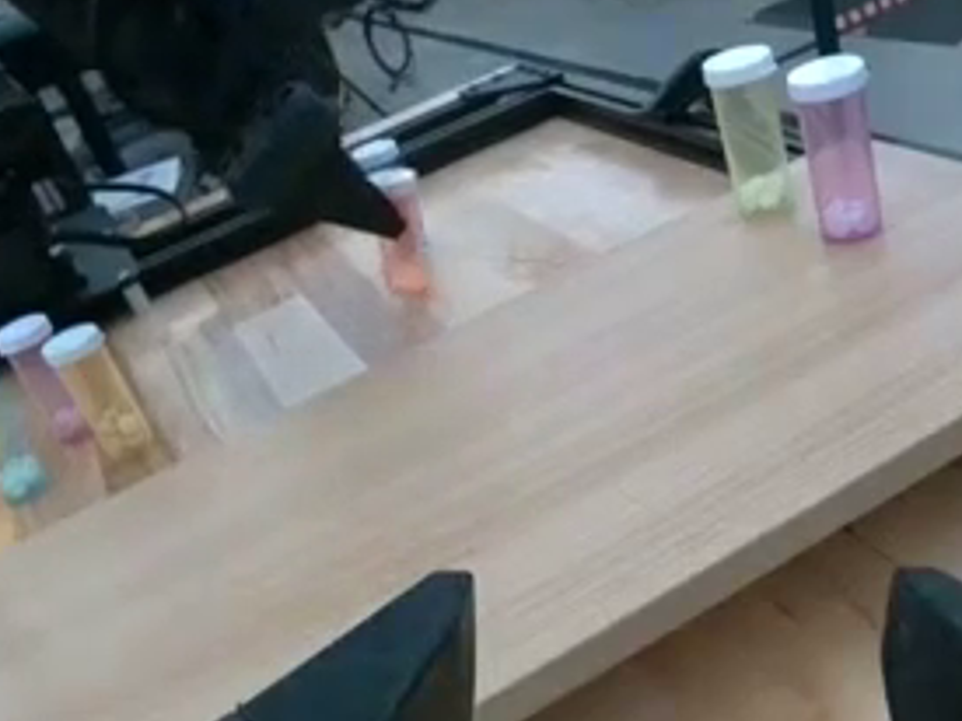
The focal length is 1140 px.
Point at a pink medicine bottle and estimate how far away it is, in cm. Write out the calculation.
Location: (823, 82)
Edges: (824, 56), (844, 240)
Span in the image = √((844 − 824)² + (240 − 56)²) = 185 px
True span ≈ 6.5 cm
Depth = focal length × true span ÷ span in the image = 1140 × 6.5 ÷ 185 = 40.1 cm
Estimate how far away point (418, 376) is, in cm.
42.3
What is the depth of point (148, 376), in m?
0.61
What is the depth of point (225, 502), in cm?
38.5
